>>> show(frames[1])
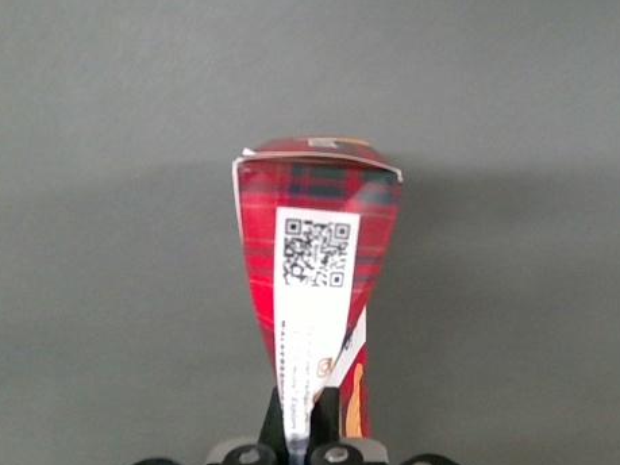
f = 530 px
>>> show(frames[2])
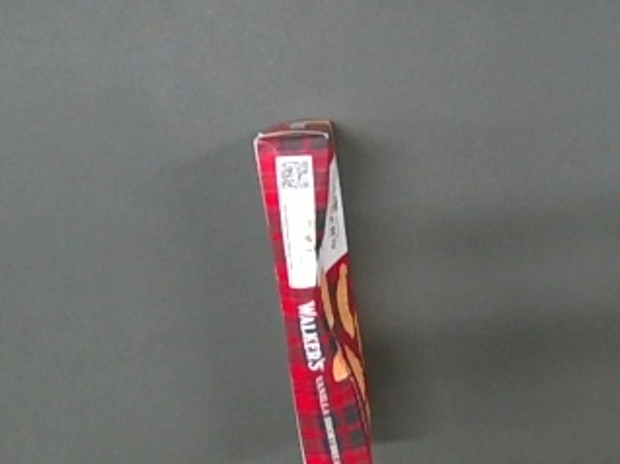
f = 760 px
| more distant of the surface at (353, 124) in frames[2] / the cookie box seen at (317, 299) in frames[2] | The surface at (353, 124) in frames[2]. |
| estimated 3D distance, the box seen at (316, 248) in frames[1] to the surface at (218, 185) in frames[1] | 7.5 inches. |
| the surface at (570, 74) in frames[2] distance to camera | 19.6 inches. |
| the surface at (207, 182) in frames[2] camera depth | 20.9 inches. |
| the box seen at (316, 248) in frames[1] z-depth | 5.0 inches. |
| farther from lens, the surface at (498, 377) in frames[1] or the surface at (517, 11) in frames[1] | The surface at (498, 377) in frames[1]. |
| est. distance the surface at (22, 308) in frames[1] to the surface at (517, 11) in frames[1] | 13.2 inches. |
